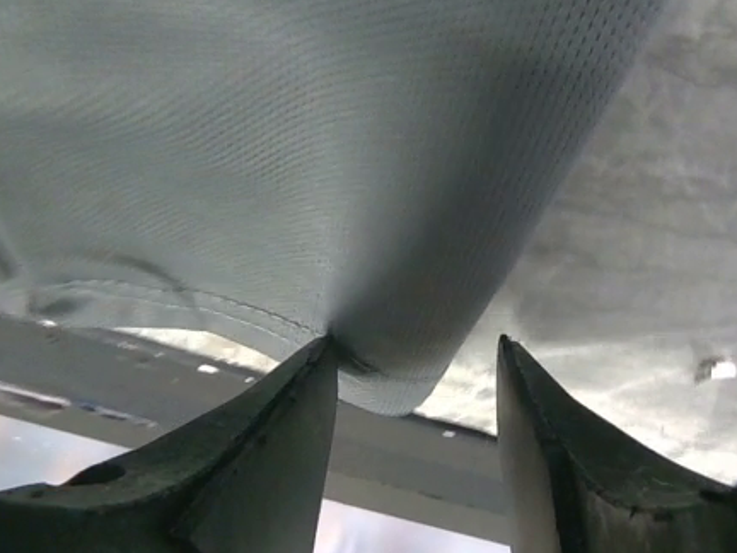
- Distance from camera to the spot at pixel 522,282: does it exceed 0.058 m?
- yes
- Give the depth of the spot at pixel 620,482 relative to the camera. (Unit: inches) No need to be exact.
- approximately 3 in
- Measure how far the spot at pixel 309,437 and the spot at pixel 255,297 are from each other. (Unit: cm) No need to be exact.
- approximately 4 cm
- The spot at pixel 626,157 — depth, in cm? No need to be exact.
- approximately 10 cm
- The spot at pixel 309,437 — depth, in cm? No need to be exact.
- approximately 12 cm
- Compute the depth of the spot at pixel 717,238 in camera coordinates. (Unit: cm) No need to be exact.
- approximately 11 cm
